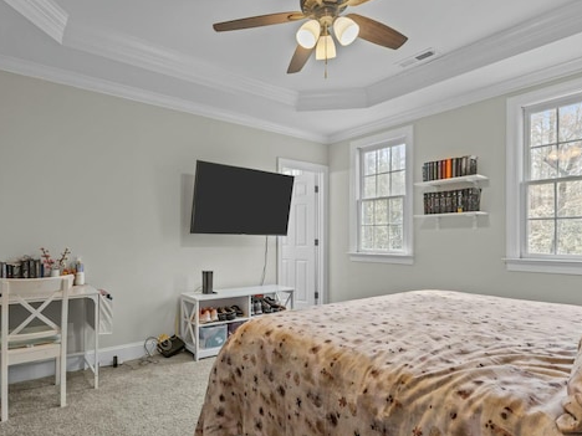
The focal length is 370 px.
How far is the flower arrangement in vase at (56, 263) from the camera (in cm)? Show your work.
Opposite edges: (40, 257), (70, 257)
Physical span: about 25.7 cm
Apparent span = 70 - 40 = 30 px
Depth = focal length * physical span / apparent span = 370 * 25.7 / 30 = 317.0 cm
